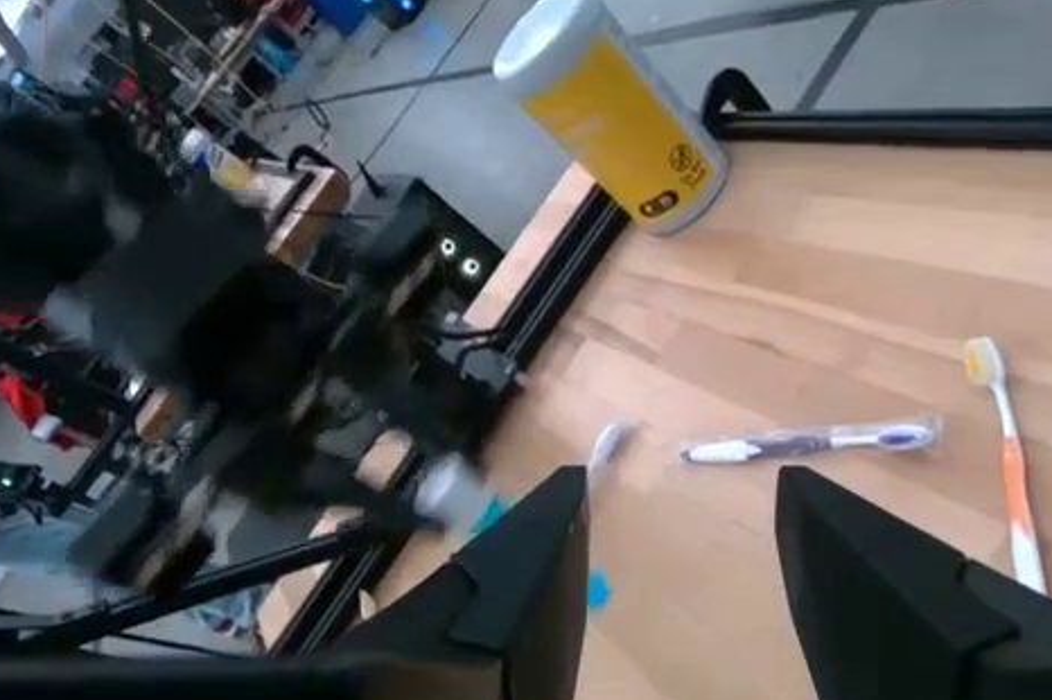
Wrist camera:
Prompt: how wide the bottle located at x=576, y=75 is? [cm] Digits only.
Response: 9

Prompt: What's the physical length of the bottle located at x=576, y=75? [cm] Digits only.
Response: 23

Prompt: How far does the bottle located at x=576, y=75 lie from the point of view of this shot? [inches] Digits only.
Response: 23

